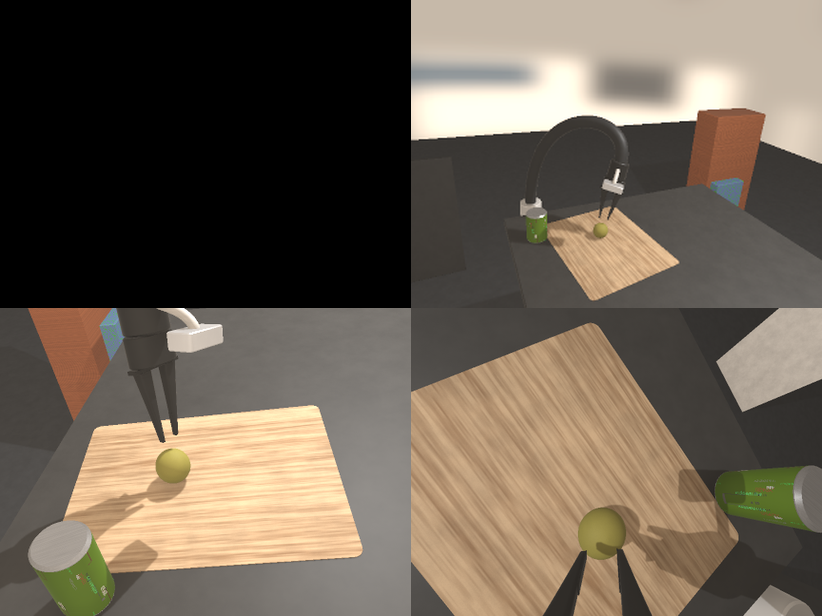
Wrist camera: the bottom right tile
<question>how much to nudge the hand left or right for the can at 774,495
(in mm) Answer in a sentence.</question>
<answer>Relative to the jaws, the side-to-side position of the can at 774,495 is 200 mm right.</answer>
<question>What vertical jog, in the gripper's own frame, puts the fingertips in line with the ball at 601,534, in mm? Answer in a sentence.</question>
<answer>Relative to where the jaws point in the wrist view, the ball at 601,534 is 5 mm up.</answer>
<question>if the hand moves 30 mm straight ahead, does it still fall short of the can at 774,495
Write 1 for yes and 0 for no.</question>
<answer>1</answer>
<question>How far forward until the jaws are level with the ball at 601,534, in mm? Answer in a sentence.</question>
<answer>Depth-wise, along the approach, the ball at 601,534 lies in front of the fingers by 24 mm.</answer>
